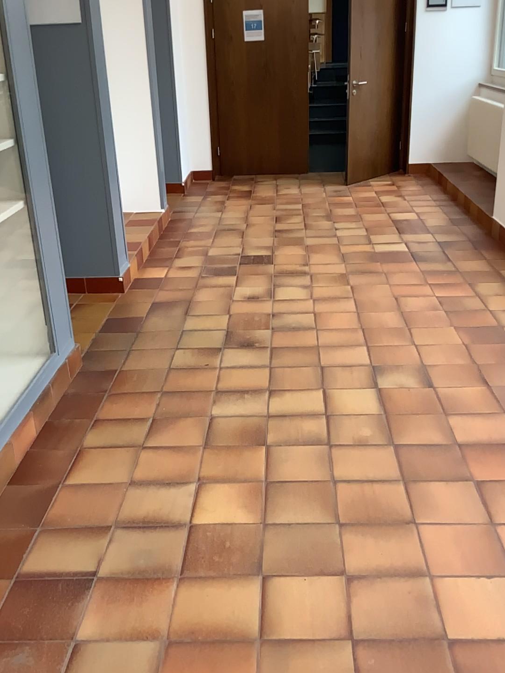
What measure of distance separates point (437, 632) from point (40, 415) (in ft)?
6.32

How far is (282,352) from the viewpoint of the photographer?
381cm

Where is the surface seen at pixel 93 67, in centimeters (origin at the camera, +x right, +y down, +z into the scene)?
(-94, -159, 444)

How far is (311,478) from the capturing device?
271cm

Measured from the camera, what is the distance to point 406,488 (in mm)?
2621

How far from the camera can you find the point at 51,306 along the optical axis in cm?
351

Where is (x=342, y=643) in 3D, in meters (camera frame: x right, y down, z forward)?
(0.24, 0.81, 1.95)

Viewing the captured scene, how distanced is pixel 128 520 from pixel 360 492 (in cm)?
81

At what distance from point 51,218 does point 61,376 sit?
0.74 meters

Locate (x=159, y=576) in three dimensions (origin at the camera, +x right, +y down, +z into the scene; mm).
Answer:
(-278, 723, 2237)

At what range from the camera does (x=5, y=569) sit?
90.0 inches

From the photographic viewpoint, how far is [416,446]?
289 cm

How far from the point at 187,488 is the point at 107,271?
2406 mm

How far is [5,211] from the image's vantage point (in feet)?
10.4

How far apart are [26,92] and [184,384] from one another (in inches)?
56.6

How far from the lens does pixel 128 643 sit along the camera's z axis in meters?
1.99

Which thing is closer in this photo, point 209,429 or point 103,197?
point 209,429

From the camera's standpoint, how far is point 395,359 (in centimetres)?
367

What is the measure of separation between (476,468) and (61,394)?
1840 mm
